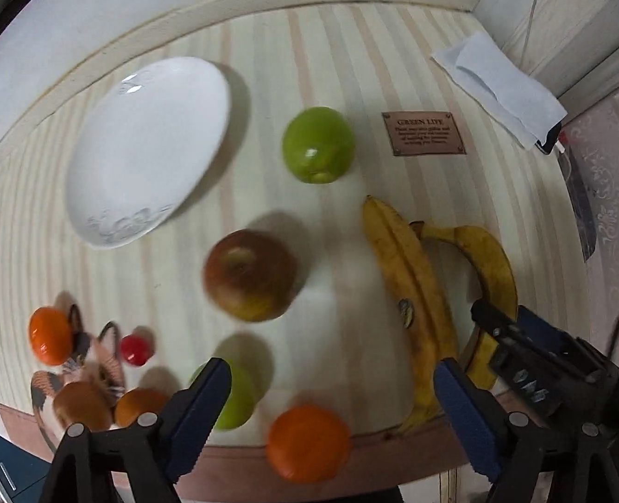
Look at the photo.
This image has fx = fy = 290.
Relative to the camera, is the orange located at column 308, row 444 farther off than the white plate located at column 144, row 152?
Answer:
no
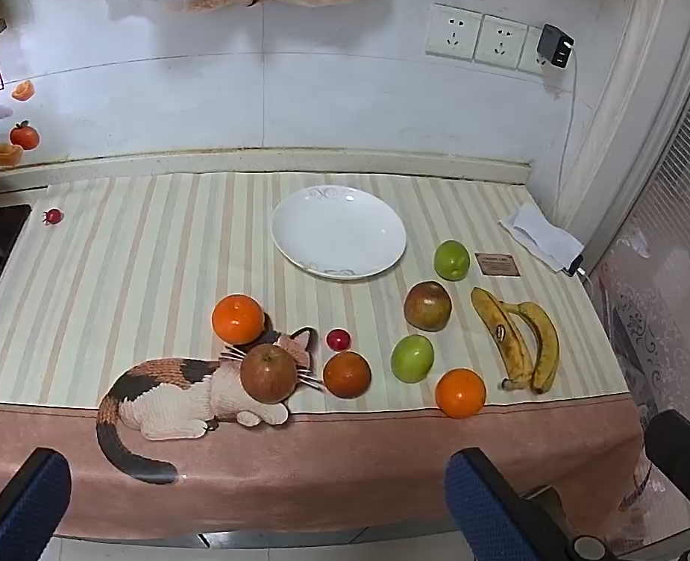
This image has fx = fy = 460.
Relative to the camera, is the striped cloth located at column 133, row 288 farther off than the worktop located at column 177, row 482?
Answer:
yes
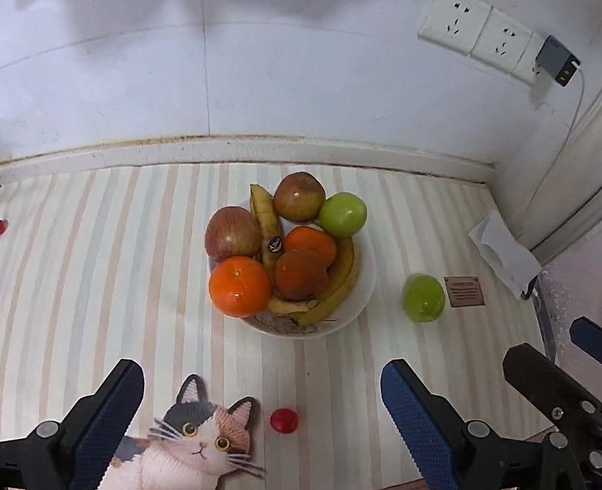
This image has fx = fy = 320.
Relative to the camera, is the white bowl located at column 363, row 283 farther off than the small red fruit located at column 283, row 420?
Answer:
yes
